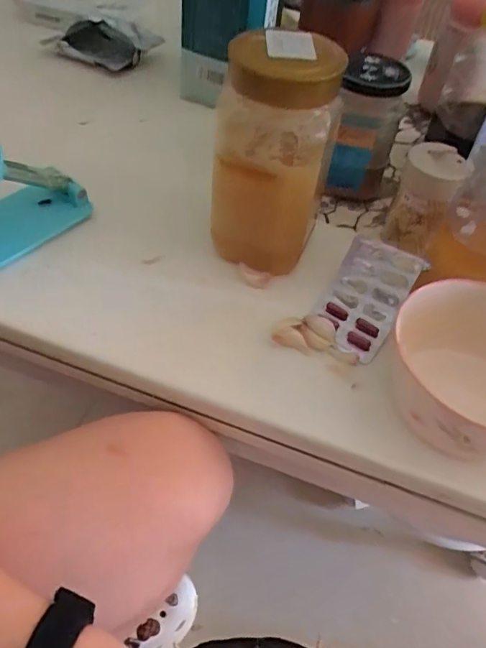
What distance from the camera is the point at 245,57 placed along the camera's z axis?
329 mm

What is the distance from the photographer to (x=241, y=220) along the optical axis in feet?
1.205

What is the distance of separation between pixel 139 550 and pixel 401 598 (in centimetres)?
57.1

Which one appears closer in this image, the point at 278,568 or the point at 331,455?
the point at 331,455

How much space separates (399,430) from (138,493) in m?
0.167

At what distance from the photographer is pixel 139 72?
636 millimetres

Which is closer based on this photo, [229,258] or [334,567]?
[229,258]

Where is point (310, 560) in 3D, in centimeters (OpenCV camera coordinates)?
(9.9, 35.0, 75.3)

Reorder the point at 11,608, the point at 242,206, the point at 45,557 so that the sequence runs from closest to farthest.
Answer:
1. the point at 11,608
2. the point at 45,557
3. the point at 242,206

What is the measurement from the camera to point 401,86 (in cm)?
42.2

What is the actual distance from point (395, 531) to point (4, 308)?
645 mm

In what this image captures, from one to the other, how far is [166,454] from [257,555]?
1.696ft

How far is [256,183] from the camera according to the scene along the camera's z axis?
34.3 cm

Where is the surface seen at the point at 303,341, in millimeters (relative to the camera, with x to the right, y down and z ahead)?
(43, 13, 366)

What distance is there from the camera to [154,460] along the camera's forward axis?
309mm

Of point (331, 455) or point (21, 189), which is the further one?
point (21, 189)

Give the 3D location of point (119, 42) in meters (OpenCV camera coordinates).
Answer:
(-0.145, -0.331, 0.598)

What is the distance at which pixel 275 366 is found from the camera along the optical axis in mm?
353

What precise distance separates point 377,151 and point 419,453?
27.5 centimetres

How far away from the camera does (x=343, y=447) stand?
0.322 metres

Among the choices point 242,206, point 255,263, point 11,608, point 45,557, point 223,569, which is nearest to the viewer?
point 11,608

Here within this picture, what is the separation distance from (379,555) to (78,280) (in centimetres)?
61.0

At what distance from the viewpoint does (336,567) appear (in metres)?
0.748
